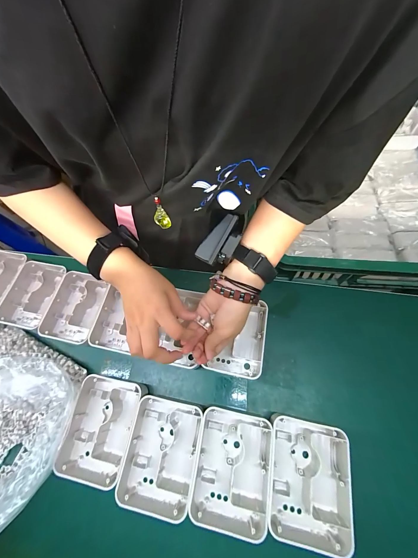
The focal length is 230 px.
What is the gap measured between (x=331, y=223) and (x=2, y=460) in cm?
77.4

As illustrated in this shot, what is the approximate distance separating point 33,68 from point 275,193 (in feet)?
0.830

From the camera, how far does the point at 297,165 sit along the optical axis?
24.4 centimetres

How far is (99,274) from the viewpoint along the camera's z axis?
0.308 m

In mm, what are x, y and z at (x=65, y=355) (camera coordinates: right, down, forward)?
(-258, 135, 425)

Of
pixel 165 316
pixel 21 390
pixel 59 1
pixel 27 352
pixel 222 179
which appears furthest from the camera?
pixel 27 352

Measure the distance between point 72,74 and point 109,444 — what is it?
0.451 meters

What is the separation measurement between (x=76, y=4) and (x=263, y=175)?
16.7 centimetres

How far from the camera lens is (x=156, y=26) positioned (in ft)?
0.422

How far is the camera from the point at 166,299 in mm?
289

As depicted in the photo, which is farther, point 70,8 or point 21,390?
point 21,390

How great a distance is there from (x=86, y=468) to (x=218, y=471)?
0.636 ft

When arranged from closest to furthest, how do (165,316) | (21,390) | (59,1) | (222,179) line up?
(59,1), (222,179), (165,316), (21,390)

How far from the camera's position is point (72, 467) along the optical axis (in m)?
0.360

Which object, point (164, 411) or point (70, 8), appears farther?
point (164, 411)

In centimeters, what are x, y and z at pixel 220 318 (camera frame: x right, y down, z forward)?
(1.5, 5.0, 31.2)

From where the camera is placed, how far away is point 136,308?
0.285m

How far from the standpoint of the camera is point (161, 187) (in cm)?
23.0

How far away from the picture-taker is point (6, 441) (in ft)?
1.230

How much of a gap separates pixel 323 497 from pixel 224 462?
13.5 centimetres

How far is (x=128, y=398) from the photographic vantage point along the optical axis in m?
0.403

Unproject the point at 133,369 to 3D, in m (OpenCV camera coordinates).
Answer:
(-0.133, 0.157, 0.421)

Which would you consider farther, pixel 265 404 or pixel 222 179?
pixel 265 404
